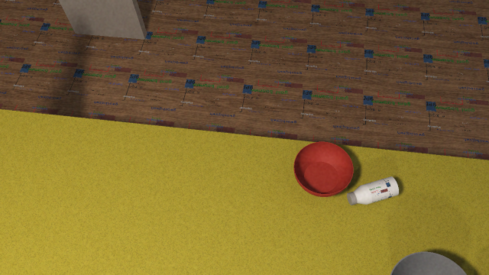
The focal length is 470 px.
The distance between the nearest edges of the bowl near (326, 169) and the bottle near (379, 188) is 1.3 centimeters.
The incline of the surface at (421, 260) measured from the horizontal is 69°.
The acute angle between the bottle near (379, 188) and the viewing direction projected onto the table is 78°.
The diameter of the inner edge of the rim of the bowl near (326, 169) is 13.9 centimeters.
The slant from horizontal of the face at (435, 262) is 69°.
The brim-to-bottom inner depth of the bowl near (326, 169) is 5.2 centimeters.
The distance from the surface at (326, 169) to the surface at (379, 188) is 13.9 centimeters.
